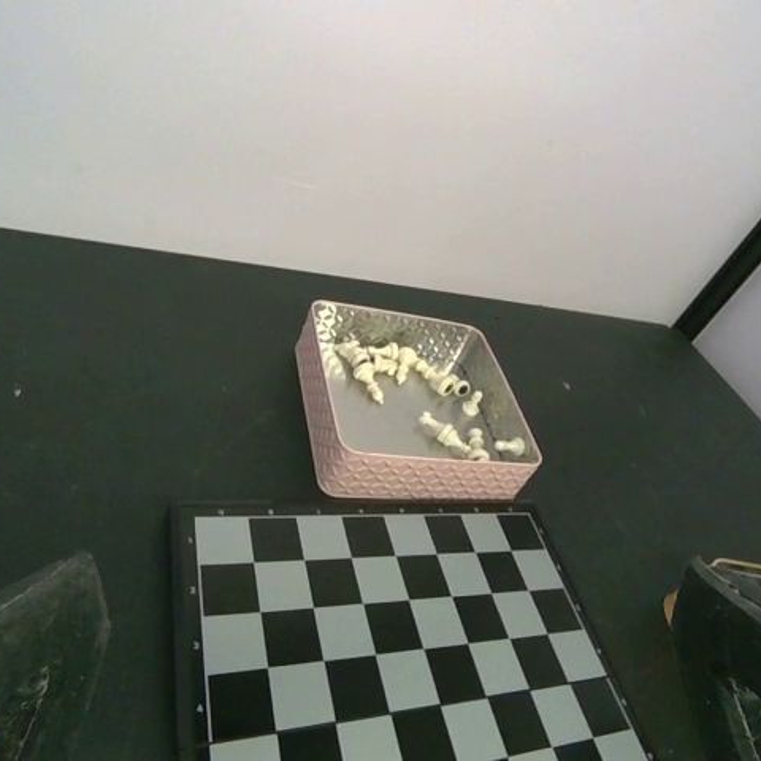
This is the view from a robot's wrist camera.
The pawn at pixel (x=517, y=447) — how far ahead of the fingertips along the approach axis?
366 mm

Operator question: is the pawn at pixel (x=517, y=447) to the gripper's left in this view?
no

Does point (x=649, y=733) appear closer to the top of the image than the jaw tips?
no

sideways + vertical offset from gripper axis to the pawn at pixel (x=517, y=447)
100 mm to the right and 195 mm down

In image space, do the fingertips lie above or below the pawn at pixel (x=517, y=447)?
below

